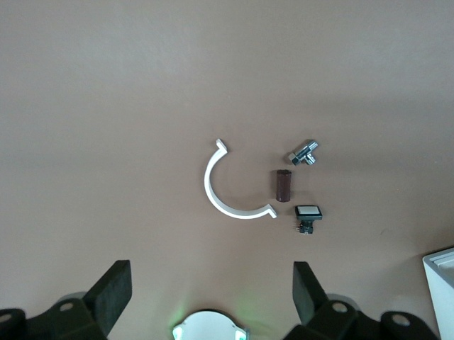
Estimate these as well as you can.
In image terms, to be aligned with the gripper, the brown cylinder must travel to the left.
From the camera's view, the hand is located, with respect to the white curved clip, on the left.
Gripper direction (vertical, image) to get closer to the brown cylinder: up.
